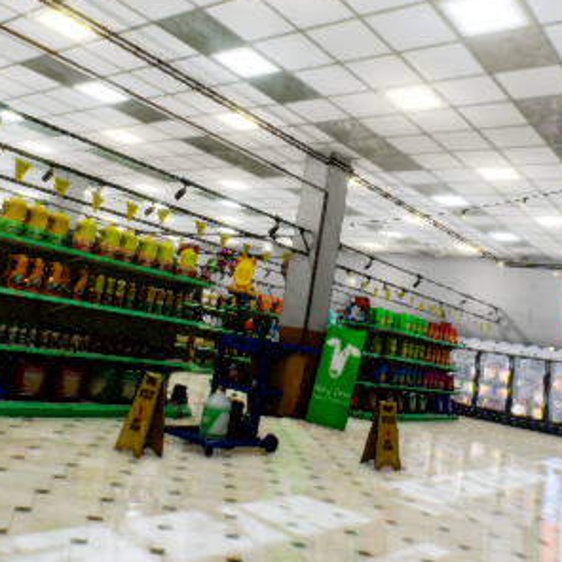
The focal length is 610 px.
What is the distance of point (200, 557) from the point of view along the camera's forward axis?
12.6 feet

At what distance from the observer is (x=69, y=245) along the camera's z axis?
8145 mm

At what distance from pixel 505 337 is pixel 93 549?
1745cm

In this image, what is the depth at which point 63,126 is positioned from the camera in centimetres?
1315

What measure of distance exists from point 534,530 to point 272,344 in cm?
328

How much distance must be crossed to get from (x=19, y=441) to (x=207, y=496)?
2049 millimetres

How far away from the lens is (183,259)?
9212 mm

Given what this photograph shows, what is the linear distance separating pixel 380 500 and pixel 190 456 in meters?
1.96

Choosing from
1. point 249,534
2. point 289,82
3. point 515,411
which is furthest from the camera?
point 515,411

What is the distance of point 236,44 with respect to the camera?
7855 mm

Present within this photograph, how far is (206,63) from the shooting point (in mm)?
8633

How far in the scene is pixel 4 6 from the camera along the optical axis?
7950mm

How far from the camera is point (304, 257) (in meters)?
11.7

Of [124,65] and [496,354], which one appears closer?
[124,65]

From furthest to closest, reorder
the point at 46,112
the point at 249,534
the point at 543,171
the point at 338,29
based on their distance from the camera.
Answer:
the point at 46,112, the point at 543,171, the point at 338,29, the point at 249,534

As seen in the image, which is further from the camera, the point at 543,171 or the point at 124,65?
the point at 543,171

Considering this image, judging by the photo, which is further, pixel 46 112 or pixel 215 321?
pixel 215 321

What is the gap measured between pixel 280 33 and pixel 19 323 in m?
4.68

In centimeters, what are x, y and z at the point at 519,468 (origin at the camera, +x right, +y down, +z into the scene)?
(365, 276, 964)

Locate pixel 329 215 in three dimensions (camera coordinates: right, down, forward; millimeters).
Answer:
(956, -1334, 11677)

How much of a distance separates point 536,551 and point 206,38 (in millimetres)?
6754

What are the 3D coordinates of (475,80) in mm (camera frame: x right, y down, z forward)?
(2604, -2691, 7661)

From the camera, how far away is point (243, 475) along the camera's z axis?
20.1ft
